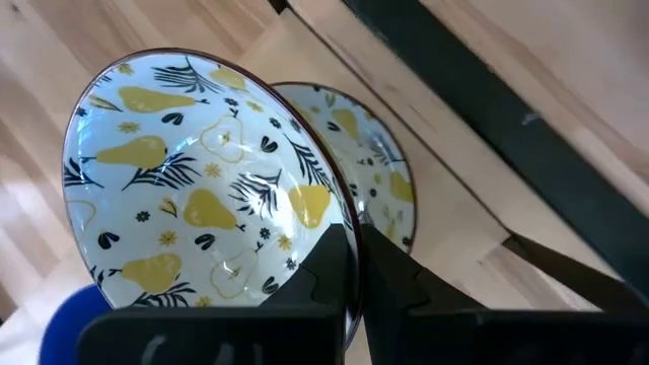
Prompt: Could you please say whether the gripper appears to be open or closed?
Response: The gripper appears to be closed on the rim of the nearer dish.

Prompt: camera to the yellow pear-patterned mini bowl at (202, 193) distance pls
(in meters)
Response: 0.157

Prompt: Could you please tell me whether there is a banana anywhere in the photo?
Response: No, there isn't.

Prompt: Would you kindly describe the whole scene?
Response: Two white dishes with dark rims and a yellow fruit and dark leaf pattern are seen above a light wooden surface. Black gripper jaws reach in from the bottom, at the edge of the nearer dish. A blue object is partly visible at the lower left, and a dark strip runs diagonally across the upper right.

